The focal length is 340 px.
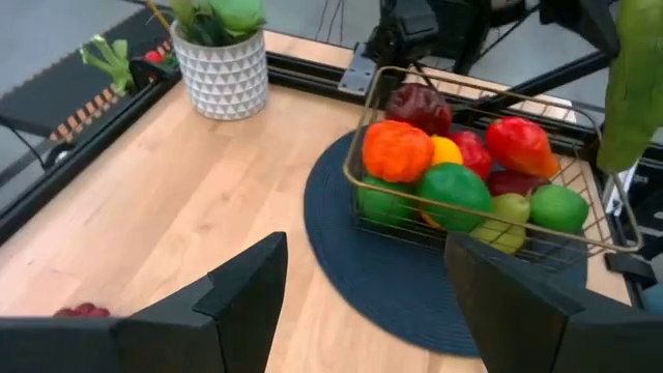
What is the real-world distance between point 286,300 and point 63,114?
1.94 m

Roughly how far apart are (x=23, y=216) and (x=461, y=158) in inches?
20.57

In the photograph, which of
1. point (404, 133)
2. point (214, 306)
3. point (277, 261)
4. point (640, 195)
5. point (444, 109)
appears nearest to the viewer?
point (214, 306)

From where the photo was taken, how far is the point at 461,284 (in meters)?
0.09

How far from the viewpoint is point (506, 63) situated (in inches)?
99.75

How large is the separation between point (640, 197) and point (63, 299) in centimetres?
84.6

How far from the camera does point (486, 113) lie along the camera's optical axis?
552 millimetres

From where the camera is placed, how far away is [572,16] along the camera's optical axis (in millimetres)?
254

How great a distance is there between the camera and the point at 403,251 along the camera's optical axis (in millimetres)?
415

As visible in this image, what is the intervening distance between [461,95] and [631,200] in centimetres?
34.8

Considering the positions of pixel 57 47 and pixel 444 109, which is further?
pixel 57 47

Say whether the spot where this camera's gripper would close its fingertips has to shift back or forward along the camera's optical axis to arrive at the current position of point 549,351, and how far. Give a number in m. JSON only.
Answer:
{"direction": "back", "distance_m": 0.049}

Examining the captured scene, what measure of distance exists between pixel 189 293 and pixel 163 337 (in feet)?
0.07

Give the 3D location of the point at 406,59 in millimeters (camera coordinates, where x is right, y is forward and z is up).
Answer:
(112, 515, 200)

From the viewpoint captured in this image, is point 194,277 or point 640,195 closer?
point 194,277

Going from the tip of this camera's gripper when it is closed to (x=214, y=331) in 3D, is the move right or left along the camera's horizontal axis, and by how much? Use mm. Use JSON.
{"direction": "left", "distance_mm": 31}

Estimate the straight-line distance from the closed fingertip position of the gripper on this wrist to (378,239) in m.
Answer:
0.32

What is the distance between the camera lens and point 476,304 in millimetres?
86

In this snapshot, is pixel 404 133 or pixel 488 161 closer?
pixel 404 133

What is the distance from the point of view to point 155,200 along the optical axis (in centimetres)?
43.5

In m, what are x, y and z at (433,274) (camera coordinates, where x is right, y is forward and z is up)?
(0.118, 0.399, -0.100)

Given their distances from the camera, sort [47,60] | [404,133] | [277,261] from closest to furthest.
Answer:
[277,261], [404,133], [47,60]

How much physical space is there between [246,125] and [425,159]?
0.31 metres

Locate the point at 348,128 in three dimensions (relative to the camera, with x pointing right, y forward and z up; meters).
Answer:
(0.024, 0.557, 0.100)

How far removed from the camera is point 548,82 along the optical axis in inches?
19.12

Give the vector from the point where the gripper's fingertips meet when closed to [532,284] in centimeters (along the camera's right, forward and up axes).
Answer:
(3.0, -4.2, 0.0)

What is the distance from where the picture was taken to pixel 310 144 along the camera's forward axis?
0.53 m
